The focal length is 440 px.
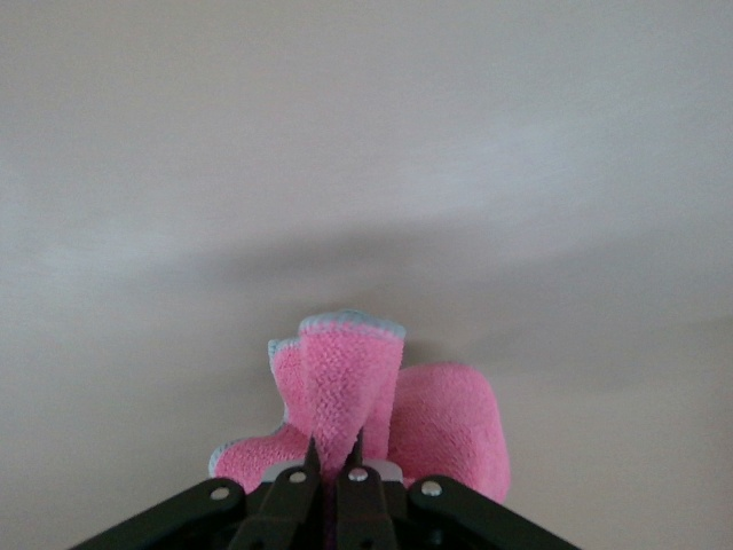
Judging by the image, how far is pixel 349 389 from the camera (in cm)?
14.2

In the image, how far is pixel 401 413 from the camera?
0.657 ft

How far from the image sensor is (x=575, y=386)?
342 millimetres

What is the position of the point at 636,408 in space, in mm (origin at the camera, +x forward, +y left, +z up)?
(338, -205, -101)

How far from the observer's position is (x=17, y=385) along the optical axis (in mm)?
401

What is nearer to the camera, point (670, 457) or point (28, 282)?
point (670, 457)

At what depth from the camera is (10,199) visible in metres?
0.377

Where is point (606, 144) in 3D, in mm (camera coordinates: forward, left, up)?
(316, -170, 95)

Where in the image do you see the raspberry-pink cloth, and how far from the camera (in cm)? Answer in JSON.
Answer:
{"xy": [367, 407], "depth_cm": 14.6}

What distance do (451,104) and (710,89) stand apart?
176 mm

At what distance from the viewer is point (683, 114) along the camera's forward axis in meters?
0.307

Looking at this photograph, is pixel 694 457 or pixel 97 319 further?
pixel 97 319

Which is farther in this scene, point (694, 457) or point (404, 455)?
point (694, 457)

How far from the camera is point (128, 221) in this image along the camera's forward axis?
14.45 inches

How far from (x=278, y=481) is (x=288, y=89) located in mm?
298

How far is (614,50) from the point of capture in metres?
0.307

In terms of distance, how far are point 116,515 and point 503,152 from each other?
463 mm

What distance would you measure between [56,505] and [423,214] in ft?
1.418
